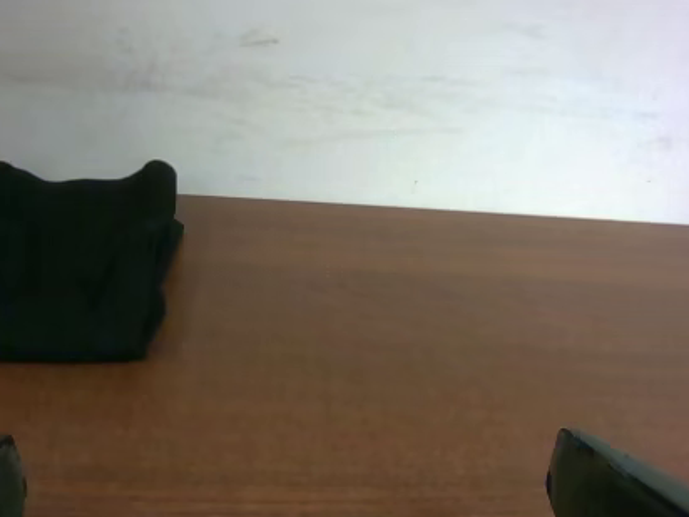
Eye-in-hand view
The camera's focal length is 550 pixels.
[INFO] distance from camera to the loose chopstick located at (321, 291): not visible
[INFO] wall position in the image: (423, 67)
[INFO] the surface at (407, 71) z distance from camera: 57.0 centimetres
